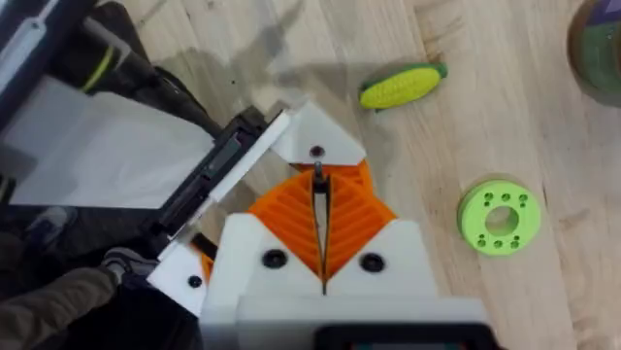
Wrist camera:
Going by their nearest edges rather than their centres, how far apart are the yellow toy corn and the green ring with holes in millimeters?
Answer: Approximately 123 millimeters
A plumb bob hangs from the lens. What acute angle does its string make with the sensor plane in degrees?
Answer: Approximately 75°
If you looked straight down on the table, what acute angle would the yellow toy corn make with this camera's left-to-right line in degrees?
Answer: Approximately 22°
